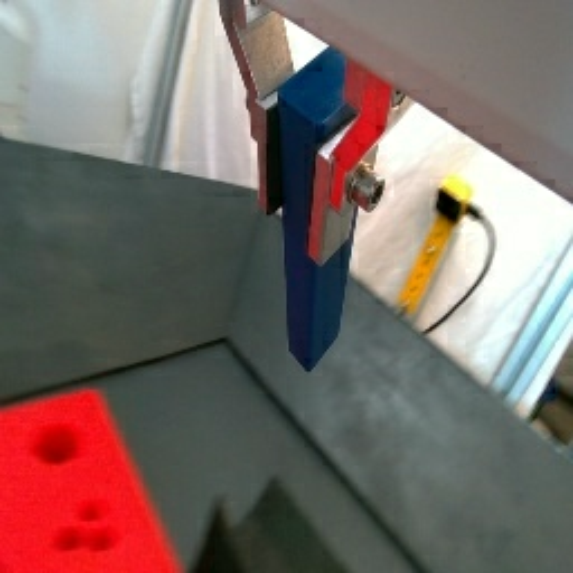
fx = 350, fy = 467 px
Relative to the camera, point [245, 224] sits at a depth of 65.2 cm.
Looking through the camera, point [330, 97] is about 11.0 cm away.
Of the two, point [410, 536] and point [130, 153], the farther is point [130, 153].
